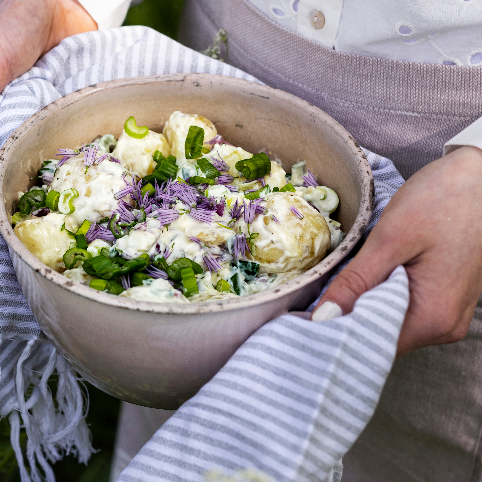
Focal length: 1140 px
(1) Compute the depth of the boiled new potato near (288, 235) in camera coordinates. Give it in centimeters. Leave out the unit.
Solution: 60.8
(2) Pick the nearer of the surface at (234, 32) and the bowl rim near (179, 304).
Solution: bowl rim near (179, 304)
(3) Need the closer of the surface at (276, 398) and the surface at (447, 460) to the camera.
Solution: surface at (276, 398)
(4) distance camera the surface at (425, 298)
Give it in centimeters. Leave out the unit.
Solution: 56.8
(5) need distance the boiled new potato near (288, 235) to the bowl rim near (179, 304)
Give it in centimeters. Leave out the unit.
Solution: 8.8
